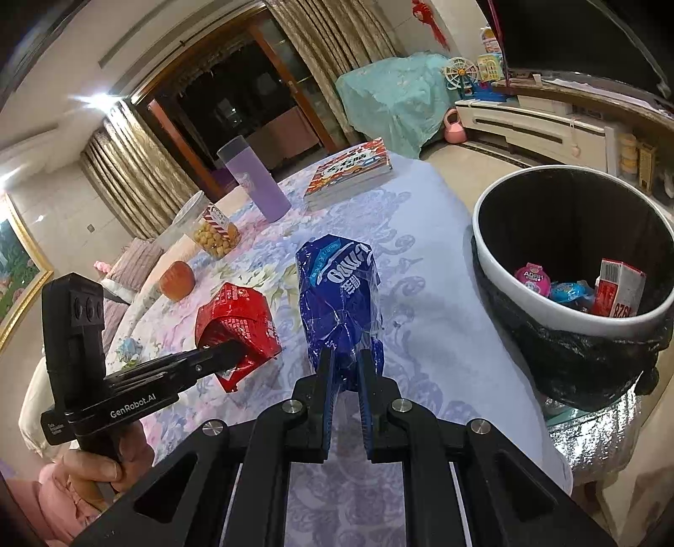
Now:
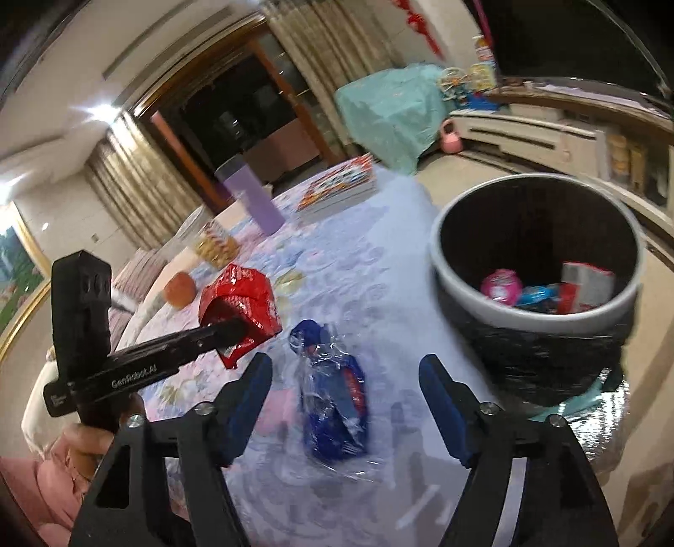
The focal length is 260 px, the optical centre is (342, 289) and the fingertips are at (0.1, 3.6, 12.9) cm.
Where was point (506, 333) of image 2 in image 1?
[563, 336]
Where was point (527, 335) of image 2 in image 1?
[585, 339]
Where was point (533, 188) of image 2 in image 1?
[569, 180]
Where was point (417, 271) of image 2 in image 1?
[453, 262]
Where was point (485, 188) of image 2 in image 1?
[519, 177]
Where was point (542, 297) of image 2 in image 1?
[576, 295]
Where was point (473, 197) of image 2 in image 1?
[507, 185]
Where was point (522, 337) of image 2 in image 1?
[580, 340]
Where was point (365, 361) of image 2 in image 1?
[404, 367]
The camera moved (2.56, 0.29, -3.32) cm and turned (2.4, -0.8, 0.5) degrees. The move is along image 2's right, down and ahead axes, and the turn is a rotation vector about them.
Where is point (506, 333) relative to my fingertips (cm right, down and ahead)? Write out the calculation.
In image 1: (563, 336)
Lens distortion: too large to triangulate
Estimated depth ≈ 13.2 cm
Right of the camera ≈ 9.9 cm
Down from the camera ≈ 2.7 cm
From the fingertips = (right, down, depth) - fingertips = (9.9, 2.7, 13.2) - (0.1, 3.6, 12.9) = (9.8, -0.9, 0.3) cm
Between the fingers? no
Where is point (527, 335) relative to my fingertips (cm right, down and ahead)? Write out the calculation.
In image 1: (585, 339)
Lens distortion: too large to triangulate
Estimated depth ≈ 12.1 cm
Right of the camera ≈ 10.7 cm
Down from the camera ≈ 2.7 cm
From the fingertips = (right, down, depth) - fingertips = (10.7, 2.7, 12.1) - (0.1, 3.6, 12.9) = (10.6, -0.9, -0.8) cm
Between the fingers? no
